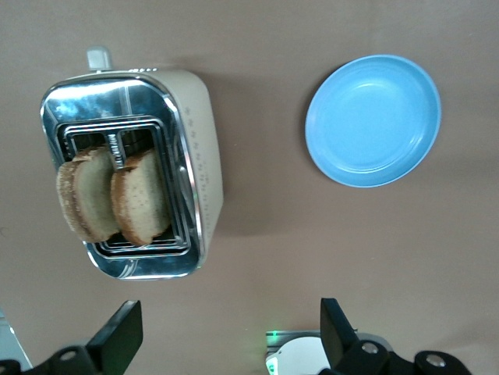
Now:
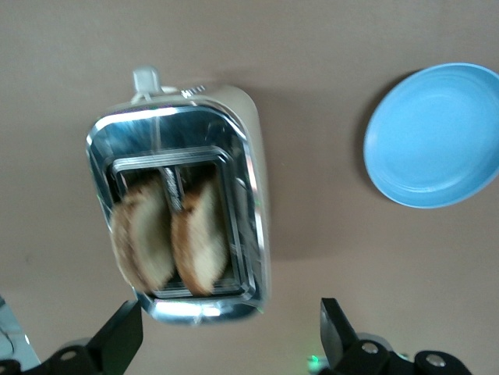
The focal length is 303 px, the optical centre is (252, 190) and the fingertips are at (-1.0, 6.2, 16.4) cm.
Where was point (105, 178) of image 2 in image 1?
[57, 140]
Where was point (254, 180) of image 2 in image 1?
[185, 146]
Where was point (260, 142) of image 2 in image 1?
[211, 122]
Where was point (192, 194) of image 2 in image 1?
[134, 157]
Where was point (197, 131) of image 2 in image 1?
[135, 102]
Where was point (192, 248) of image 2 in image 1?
[128, 201]
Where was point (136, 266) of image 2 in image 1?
[80, 216]
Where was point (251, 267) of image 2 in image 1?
[186, 223]
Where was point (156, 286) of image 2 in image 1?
[100, 236]
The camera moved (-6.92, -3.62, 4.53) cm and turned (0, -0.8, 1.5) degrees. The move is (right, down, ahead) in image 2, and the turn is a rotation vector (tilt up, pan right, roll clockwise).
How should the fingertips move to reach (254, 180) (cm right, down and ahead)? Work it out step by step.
Match in image 1: (185, 146)
Lens distortion: small
Corrected for the turn = (185, 146) rotated by (0, 0.8, -1.5) degrees = (188, 148)
Parallax in x = 188 - 254 = -66 px
Pixels from centre = 188 - 252 = -64 px
Depth = (focal length * move right - pixels from centre * move ahead) / parallax = (303 * (-6.92) - (-64) * 4.53) / (-66) = (-2096.76 - (-289.92)) / (-66) = -1806.84 / (-66) = 27.4 cm
Right of the camera = (x - centre x) * depth / focal length = (254 - 252) * 27.4 / 303 = 0.2 cm
Down from the camera = (y - centre y) * depth / focal length = (180 - 190) * 27.4 / 303 = -0.9 cm
Offset = (right, down, depth) - fingertips = (0.2, -0.9, 27.4) - (-1.0, 6.2, 16.4) = (1.2, -7.1, 11.0) cm
Would closing now pinch that exact spot? no
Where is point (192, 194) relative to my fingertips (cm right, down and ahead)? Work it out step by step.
Match in image 1: (134, 157)
Lens distortion: small
Corrected for the turn = (134, 157) rotated by (0, 0.8, -1.5) degrees = (138, 160)
Parallax in x = 138 - 192 = -54 px
Pixels from centre = 138 - 252 = -114 px
Depth = (focal length * move right - pixels from centre * move ahead) / parallax = (303 * (-6.92) - (-114) * 4.53) / (-54) = (-2096.76 - (-516.42)) / (-54) = -1580.34 / (-54) = 29.3 cm
Right of the camera = (x - centre x) * depth / focal length = (192 - 252) * 29.3 / 303 = -5.8 cm
Down from the camera = (y - centre y) * depth / focal length = (194 - 190) * 29.3 / 303 = 0.4 cm
Offset = (right, down, depth) - fingertips = (-5.8, 0.4, 29.3) - (-1.0, 6.2, 16.4) = (-4.8, -5.8, 12.9) cm
Would closing now pinch that exact spot? no
